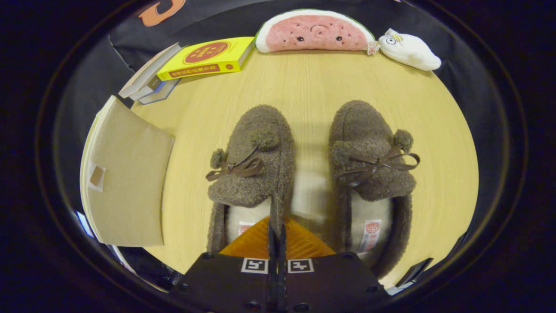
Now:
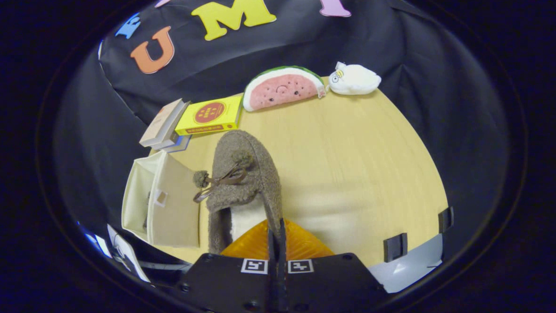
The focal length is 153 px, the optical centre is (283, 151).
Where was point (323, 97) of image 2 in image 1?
[372, 55]
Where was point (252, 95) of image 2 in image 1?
[272, 29]
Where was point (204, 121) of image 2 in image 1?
[195, 60]
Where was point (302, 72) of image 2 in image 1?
[349, 20]
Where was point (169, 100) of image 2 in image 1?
[166, 47]
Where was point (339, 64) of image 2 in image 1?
[391, 31]
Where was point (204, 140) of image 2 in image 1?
[191, 87]
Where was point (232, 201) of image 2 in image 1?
moved
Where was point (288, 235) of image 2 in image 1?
on the gripper
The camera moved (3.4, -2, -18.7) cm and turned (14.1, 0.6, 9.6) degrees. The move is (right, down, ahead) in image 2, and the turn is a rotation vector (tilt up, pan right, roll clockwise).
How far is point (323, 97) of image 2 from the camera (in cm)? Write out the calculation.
Match in image 1: (372, 55)
Lens distortion: too large to triangulate
Depth ≈ 55.1 cm
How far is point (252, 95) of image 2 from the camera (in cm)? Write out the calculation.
Match in image 1: (272, 29)
Lens distortion: too large to triangulate
Depth ≈ 49.6 cm
